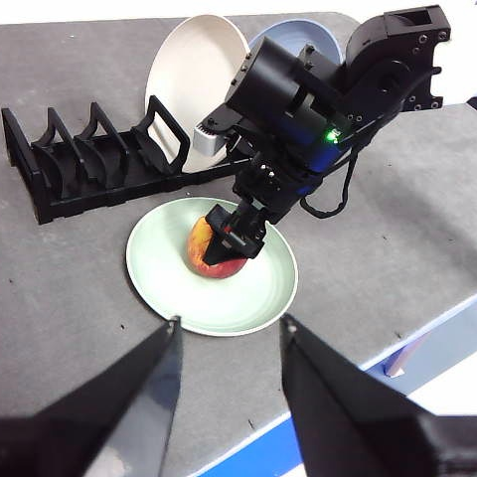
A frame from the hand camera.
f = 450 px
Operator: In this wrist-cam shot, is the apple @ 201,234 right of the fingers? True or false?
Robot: false
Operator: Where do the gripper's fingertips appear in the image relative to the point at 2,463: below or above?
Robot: above
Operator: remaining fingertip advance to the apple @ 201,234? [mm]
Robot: 340 mm
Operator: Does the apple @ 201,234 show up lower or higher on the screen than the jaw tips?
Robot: higher
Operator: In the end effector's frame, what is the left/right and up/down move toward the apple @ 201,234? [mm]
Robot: left by 33 mm / down by 93 mm
